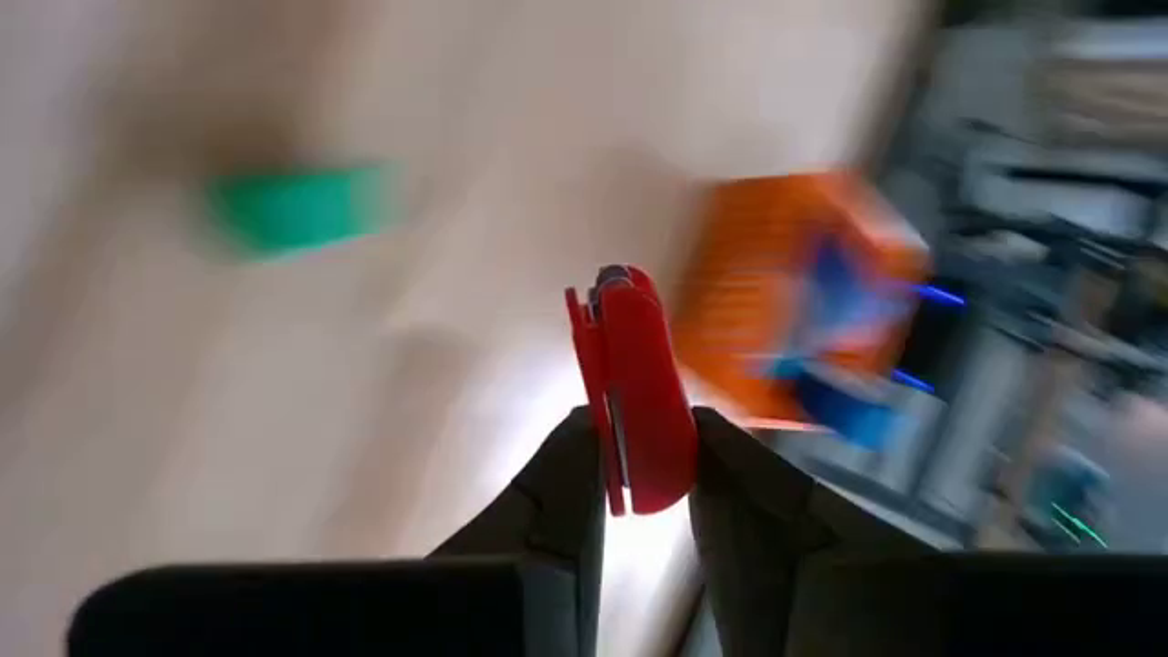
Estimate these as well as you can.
**Question:** Reading the scene left to right like a line of text, which comes first, the small red stapler at (x=634, y=387) or the green block at (x=296, y=203)?
(a) the small red stapler
(b) the green block
**Answer:** b

**Question:** If the small red stapler at (x=634, y=387) and the green block at (x=296, y=203) were packed in a box in reverse order from how the photo shows them, which side would the green block at (x=296, y=203) be on, right or left?
(a) right
(b) left
**Answer:** a

**Question:** If a depth cutoff kept only the closer of the small red stapler at (x=634, y=387) and the green block at (x=296, y=203), would the small red stapler at (x=634, y=387) be kept?
(a) no
(b) yes
**Answer:** b

